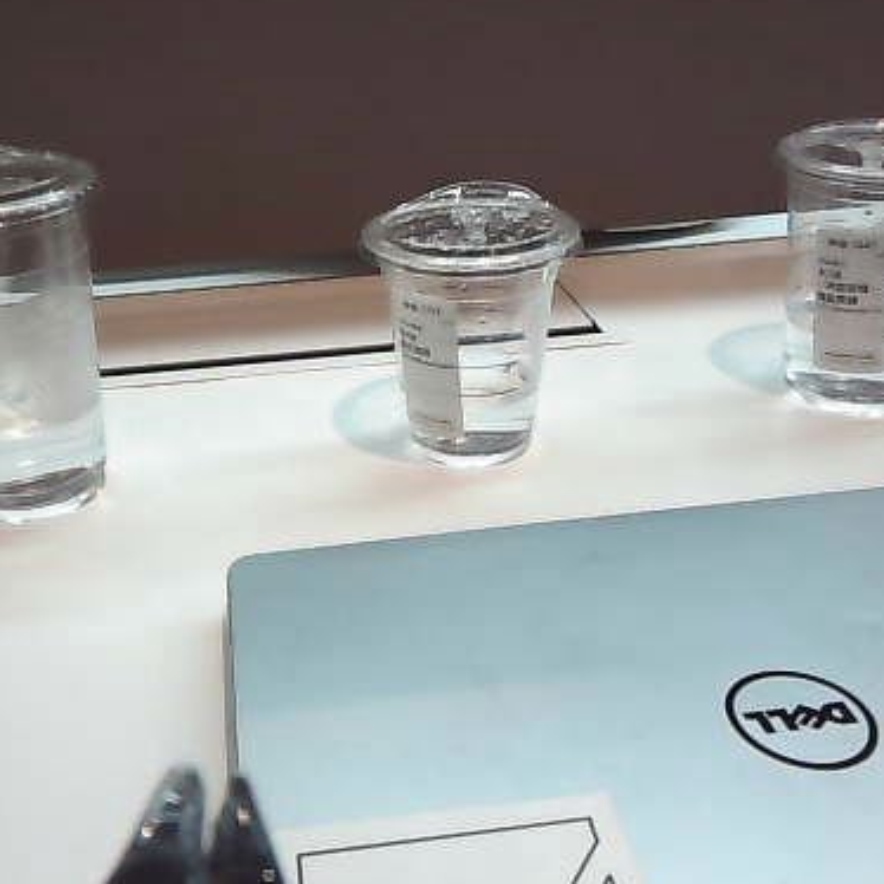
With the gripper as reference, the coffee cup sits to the right.
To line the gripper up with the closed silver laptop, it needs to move 0.113 m to the right.
